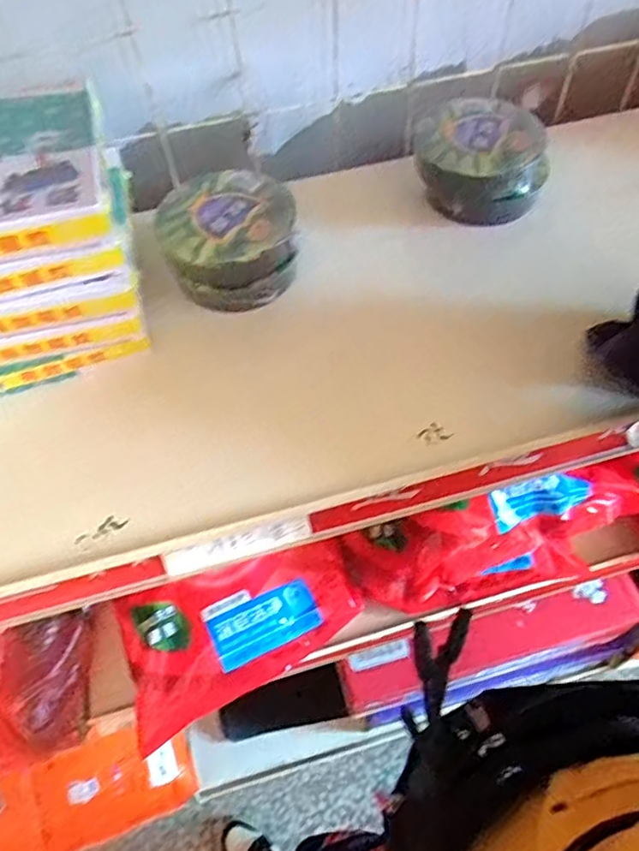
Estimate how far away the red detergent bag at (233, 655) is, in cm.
65.5
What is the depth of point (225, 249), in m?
0.40
